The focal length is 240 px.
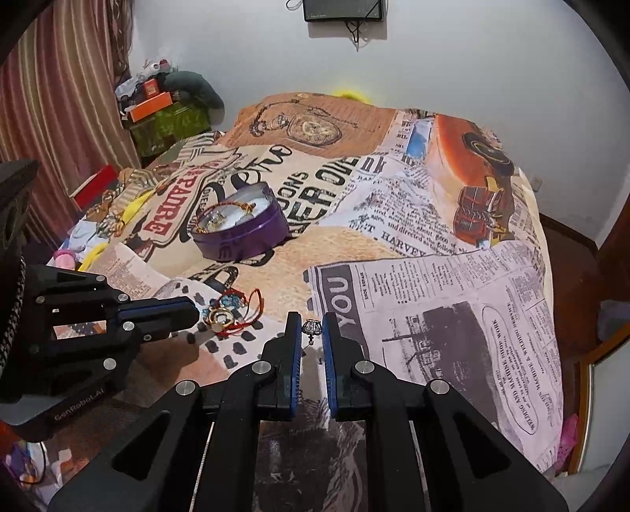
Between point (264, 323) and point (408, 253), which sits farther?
point (408, 253)

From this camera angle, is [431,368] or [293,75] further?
[293,75]

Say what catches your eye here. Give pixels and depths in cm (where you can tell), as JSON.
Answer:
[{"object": "purple heart-shaped tin", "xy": [252, 232], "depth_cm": 20.1}, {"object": "bedspread", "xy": [433, 275], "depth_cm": 20.4}, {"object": "small silver earring", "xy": [310, 327]}, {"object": "striped curtain", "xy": [59, 98]}, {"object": "black panel", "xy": [342, 10]}]

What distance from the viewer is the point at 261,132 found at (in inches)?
20.00

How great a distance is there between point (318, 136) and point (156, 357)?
51.6 cm

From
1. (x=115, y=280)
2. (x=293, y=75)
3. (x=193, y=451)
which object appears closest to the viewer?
(x=193, y=451)

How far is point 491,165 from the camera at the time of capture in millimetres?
394

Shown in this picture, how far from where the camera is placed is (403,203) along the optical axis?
0.910 feet

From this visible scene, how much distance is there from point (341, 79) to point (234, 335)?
1.392 m

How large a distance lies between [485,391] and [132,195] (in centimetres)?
103.6

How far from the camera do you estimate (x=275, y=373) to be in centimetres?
7.6

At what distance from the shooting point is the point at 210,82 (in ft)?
4.153

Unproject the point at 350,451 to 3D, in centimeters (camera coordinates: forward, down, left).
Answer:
(10.2, 10.5, -2.4)

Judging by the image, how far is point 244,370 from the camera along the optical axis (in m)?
0.076

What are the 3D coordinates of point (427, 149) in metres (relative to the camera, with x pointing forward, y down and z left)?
(0.491, -0.269, -0.289)

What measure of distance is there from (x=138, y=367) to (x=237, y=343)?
0.261 ft

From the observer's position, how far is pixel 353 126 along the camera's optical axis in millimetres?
556

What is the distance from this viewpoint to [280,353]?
9.0 cm
